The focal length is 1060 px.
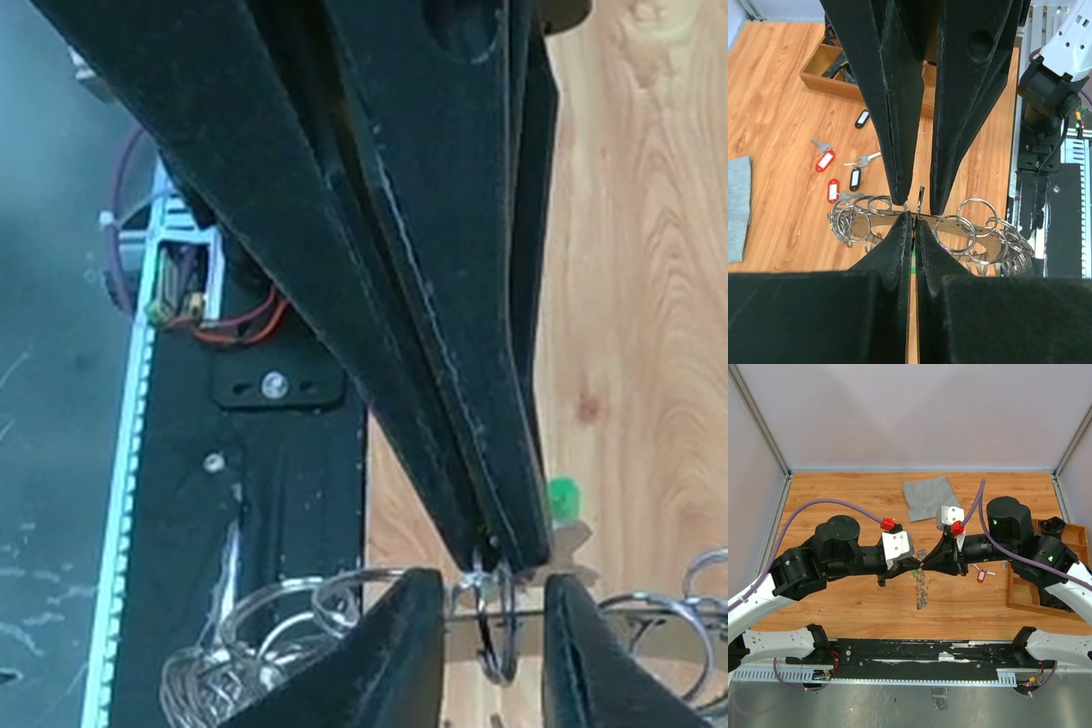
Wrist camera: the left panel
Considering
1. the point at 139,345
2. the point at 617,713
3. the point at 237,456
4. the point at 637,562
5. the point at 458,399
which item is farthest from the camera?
the point at 139,345

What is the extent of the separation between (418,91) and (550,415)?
447 mm

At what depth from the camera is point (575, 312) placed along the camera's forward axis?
0.572 m

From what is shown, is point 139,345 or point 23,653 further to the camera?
point 139,345

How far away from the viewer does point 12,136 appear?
693 mm

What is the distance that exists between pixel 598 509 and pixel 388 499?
107mm

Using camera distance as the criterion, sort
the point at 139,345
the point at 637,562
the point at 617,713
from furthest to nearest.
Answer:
the point at 139,345
the point at 637,562
the point at 617,713

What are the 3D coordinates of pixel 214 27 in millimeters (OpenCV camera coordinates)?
(-14, -32, 107)

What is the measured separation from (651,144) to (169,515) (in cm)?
34.4

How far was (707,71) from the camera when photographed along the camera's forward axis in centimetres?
63.8

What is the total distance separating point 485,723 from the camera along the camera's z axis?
0.474 meters

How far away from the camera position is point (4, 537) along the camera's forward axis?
559 millimetres

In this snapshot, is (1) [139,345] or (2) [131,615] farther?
(1) [139,345]

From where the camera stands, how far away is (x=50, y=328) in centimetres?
61.9

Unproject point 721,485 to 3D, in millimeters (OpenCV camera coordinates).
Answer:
(180, 61, 510)

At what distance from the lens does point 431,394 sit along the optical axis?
0.446 ft

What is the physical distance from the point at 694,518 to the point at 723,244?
166 mm

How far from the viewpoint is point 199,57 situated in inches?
4.29

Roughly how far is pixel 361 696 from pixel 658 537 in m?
0.435

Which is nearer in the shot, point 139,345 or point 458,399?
point 458,399

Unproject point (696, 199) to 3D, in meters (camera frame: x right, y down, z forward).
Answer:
(0.192, -0.095, 0.595)

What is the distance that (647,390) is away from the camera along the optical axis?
0.542 metres

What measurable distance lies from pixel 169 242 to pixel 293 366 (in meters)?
0.117
